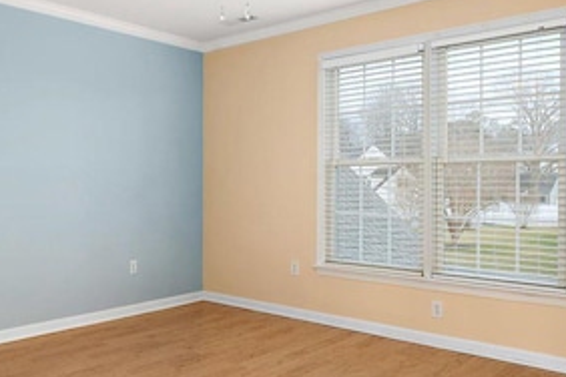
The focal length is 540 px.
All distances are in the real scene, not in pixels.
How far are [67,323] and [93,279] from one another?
43cm

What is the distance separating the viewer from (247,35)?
17.1 feet

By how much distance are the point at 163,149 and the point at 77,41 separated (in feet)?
4.37

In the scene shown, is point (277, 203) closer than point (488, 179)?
No

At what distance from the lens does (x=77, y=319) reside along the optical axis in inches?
170

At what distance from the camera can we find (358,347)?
4191 millimetres

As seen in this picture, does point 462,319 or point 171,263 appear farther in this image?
point 171,263

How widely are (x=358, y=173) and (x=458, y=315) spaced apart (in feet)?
4.35

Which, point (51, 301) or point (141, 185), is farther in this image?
point (141, 185)

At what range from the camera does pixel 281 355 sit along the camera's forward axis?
3.87 metres

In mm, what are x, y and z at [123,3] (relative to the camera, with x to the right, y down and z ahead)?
(-1295, -1494, 4178)

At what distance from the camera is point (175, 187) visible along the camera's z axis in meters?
5.31

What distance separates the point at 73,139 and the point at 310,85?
6.97ft

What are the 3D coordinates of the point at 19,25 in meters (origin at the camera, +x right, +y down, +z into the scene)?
(-2.05, -1.27, 3.87)

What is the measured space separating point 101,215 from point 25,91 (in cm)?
125

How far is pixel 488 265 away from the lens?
4.21 meters

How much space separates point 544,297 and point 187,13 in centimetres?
336

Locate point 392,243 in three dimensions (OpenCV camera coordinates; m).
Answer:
(0.82, 0.44, 4.64)

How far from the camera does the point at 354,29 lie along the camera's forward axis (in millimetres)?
4707

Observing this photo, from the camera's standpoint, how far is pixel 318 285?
4909mm

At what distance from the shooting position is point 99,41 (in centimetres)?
452
